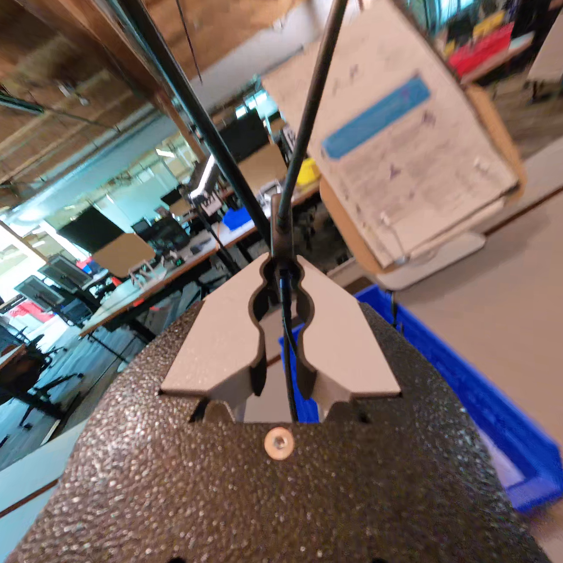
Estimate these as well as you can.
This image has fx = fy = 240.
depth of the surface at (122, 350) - 300 centimetres
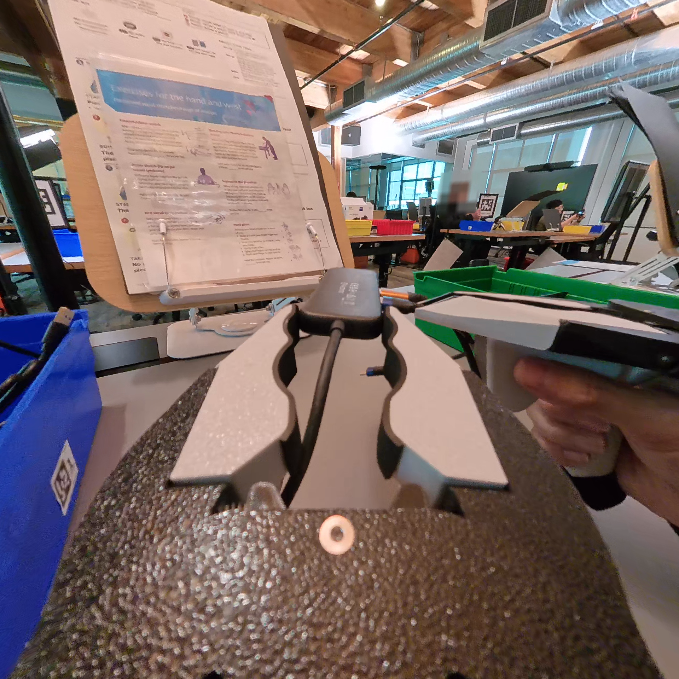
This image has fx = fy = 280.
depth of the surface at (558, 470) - 6 centimetres
